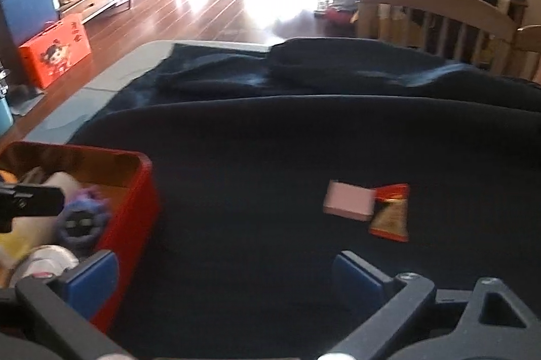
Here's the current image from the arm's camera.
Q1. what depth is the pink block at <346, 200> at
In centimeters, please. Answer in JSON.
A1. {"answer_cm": 34.4}

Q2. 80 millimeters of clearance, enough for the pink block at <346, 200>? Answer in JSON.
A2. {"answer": true}

